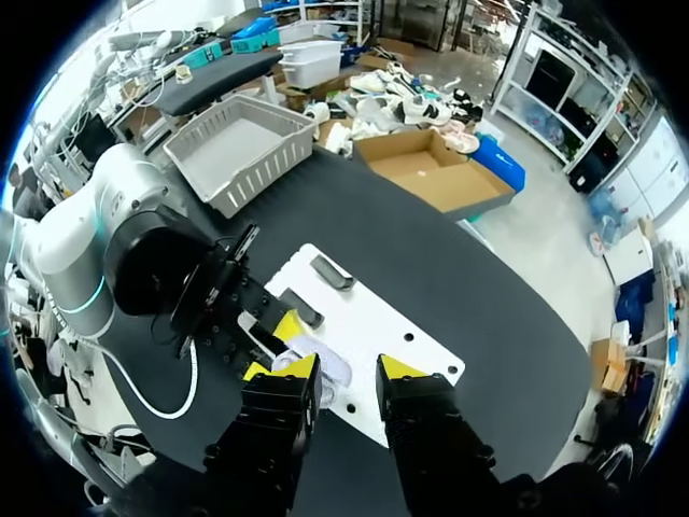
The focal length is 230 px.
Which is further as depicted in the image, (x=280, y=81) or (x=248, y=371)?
(x=280, y=81)

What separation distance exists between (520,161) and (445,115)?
162.4 cm

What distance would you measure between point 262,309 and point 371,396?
0.651 feet

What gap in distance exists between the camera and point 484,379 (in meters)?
0.270

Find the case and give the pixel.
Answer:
(326, 375)

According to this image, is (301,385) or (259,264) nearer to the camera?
(301,385)

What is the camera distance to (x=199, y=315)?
145 millimetres

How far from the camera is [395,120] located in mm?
686

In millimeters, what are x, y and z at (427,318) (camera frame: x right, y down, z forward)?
(112, 68, 305)

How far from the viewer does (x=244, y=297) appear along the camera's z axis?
0.151 metres

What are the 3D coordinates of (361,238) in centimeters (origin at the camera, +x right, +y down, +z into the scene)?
(1.8, -4.9, 35.0)

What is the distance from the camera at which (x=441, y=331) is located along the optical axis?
11.75 inches

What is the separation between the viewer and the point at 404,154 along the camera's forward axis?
2.440ft

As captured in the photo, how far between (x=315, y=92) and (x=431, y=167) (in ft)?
3.607

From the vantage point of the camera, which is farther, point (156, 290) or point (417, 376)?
point (156, 290)

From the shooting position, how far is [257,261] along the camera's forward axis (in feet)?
1.103

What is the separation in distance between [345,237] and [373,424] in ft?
0.907

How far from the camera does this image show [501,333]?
29.4 cm
